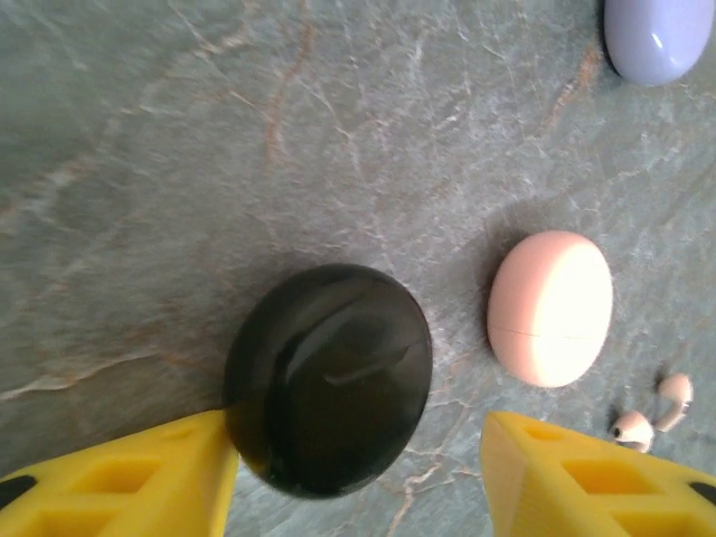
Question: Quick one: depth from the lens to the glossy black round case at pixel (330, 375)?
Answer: Seen from the camera, the glossy black round case at pixel (330, 375) lies at a depth of 81 millimeters.

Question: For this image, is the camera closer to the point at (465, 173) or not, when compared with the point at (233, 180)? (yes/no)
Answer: No

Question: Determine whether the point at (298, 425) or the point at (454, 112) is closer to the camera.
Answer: Looking at the point at (298, 425) and the point at (454, 112), what sits nearer the lens is the point at (298, 425).

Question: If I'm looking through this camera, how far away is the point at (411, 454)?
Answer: Relative to the camera, the point at (411, 454) sits at a depth of 128 millimeters.

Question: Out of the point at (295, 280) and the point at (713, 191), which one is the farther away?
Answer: Depth comparison of the point at (295, 280) and the point at (713, 191): the farther is the point at (713, 191).

